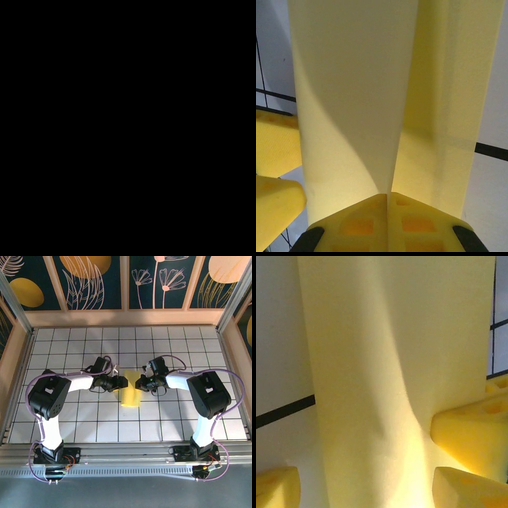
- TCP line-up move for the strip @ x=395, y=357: Right: 0.01 metres / up: 0.04 metres
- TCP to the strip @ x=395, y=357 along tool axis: 0.03 metres
